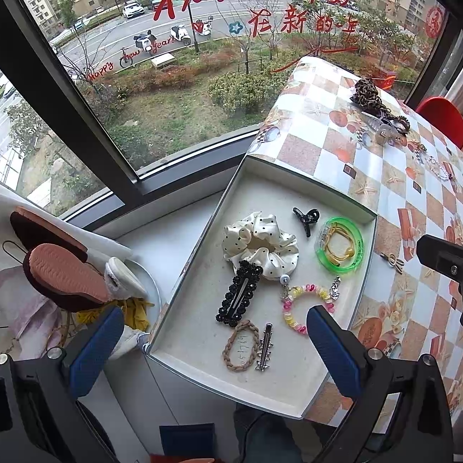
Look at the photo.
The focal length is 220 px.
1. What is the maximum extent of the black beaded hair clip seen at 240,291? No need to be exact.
The estimated length of the black beaded hair clip seen at 240,291 is 3 inches.
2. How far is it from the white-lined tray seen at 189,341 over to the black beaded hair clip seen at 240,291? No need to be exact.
The estimated distance from the black beaded hair clip seen at 240,291 to the white-lined tray seen at 189,341 is 4 inches.
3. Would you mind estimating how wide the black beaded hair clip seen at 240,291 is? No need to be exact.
A gripper closing on the black beaded hair clip seen at 240,291 needs an opening of about 1 inch.
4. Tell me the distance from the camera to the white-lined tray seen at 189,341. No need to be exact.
The camera's distance to the white-lined tray seen at 189,341 comes out to 10 inches.
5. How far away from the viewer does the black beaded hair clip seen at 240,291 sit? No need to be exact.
Judging by eye, the black beaded hair clip seen at 240,291 is 10 inches from the camera.
